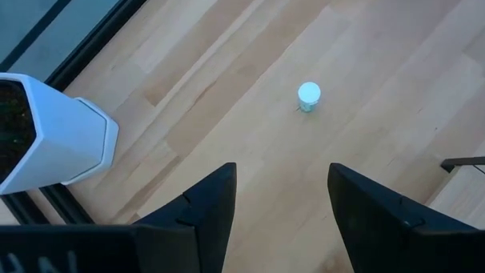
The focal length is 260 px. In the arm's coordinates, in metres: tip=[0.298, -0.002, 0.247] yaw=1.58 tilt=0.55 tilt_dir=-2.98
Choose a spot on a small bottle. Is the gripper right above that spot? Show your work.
Small bottle: at (308, 92)
Spot straight below the gripper: (284, 183)
Offset right in the image ≈ 0.032 m
Offset up in the image ≈ 0.108 m
Image right, in the arm's axes = (cos(yaw), sin(yaw)) = (cos(1.58), sin(1.58)) = (-0.009, 1.000)
Image up, in the arm's axes = (-sin(yaw), cos(yaw)) = (-1.000, -0.009)
Move = offset right × image right + offset up × image up = 0.032 × (-0.009, 1.000) + 0.108 × (-1.000, -0.009) = (-0.108, 0.031) m
Target = tip + move = (0.298, -0.002) + (-0.108, 0.031) = (0.190, 0.029) m
Distance to move = √((-0.108)² + 0.031²) = 0.112 m
Lined up (within 0.02 m)? 0.112 ≥ 0.02, so no
